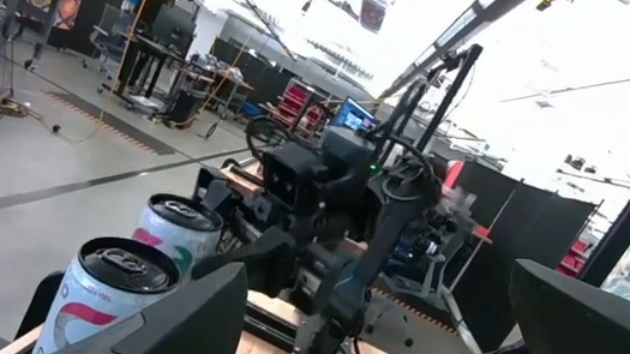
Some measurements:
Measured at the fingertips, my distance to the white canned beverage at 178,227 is 20 centimeters.
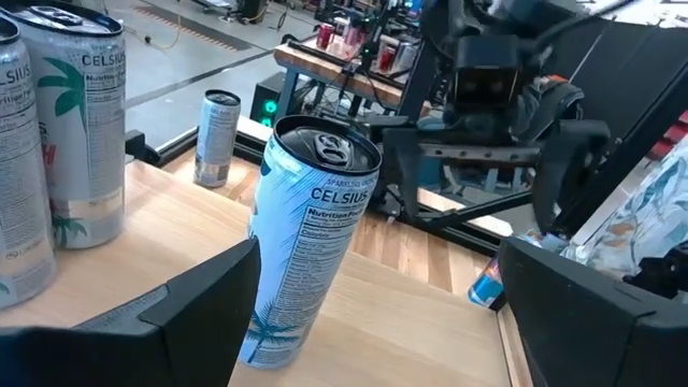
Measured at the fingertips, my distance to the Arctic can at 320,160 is 6 centimeters.
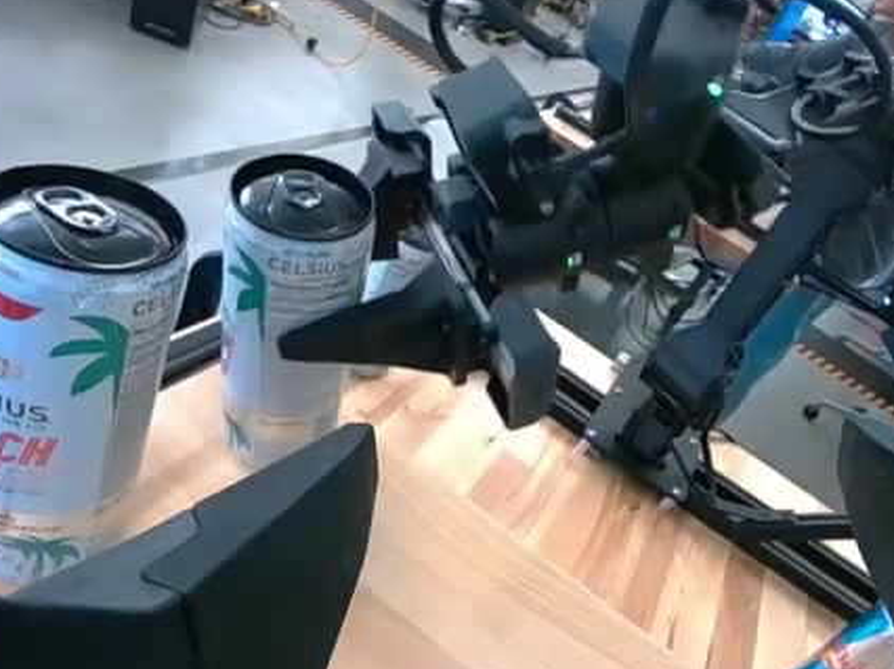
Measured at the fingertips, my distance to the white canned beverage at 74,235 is 17 centimeters.
